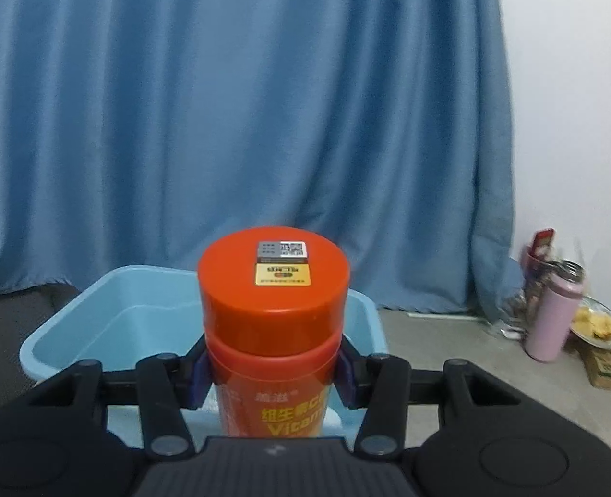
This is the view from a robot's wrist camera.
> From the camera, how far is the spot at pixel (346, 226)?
Estimated at 67.4 centimetres.
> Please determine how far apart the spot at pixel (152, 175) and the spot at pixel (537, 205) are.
They're about 89.0 centimetres apart.
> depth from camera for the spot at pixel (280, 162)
Roughly 59.6 centimetres.
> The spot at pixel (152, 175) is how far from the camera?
The depth is 69.2 centimetres.
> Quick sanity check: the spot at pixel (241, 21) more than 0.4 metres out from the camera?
yep
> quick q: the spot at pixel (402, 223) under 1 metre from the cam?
yep
